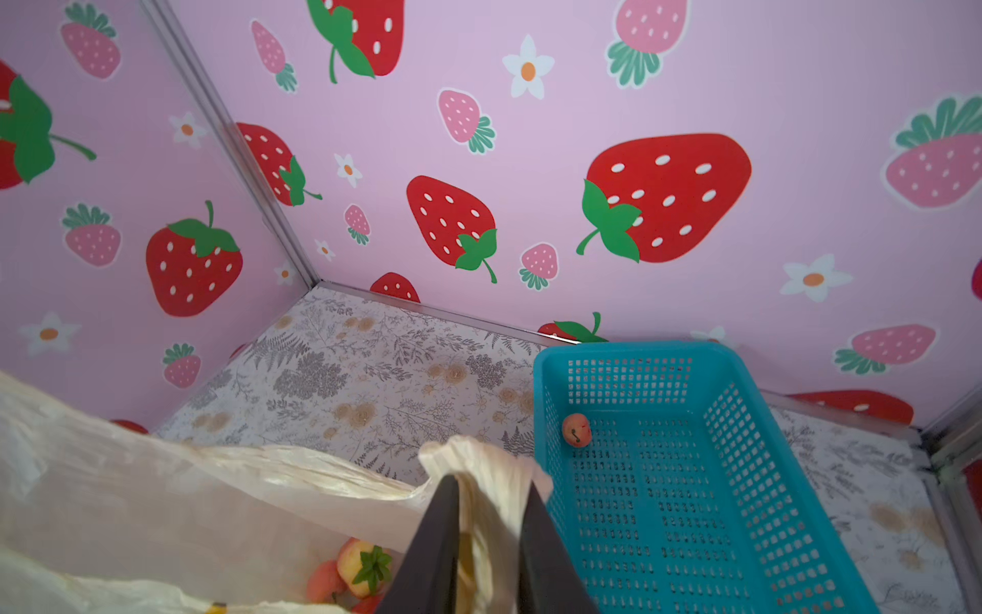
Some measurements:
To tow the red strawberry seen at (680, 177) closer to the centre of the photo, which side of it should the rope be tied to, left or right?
Left
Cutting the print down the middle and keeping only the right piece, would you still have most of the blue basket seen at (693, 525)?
Yes
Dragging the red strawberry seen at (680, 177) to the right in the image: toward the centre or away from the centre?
Away from the centre
